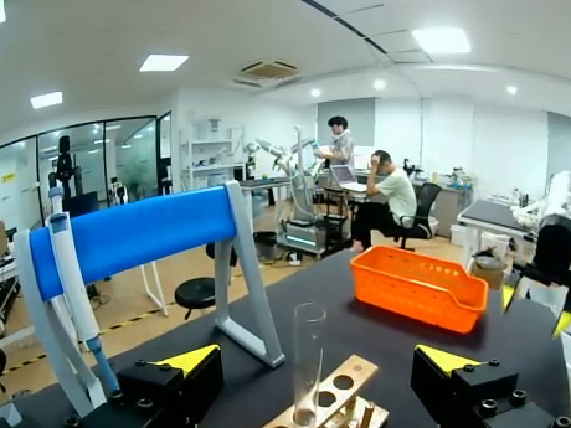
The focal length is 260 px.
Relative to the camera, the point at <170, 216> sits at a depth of 0.3 meters.
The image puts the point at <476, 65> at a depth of 2.4 meters.
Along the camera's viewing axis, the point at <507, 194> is 3.6 meters out.
